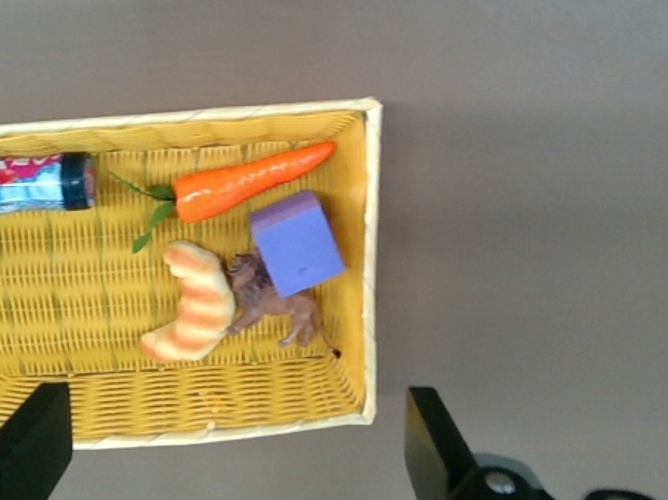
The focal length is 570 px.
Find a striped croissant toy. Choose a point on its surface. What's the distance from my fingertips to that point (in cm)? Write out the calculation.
Where the fingertips would meet: at (244, 398), depth ≈ 16.4 cm
Striped croissant toy: at (208, 306), depth ≈ 49.7 cm
Forward = object depth − fingertip depth = 49.7 − 16.4 = 33.3 cm
Right of the fingertips ≈ -5.3 cm
Down from the fingertips ≈ 4.0 cm
Distance = √(forward² + right² + down²) = √(33.3² + (-5.3)² + 4.0²) = 34.0 cm
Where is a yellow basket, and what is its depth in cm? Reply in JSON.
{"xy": [21, 300], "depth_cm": 52.3}
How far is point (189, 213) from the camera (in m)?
0.471
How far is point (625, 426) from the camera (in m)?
0.608
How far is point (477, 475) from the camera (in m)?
0.108
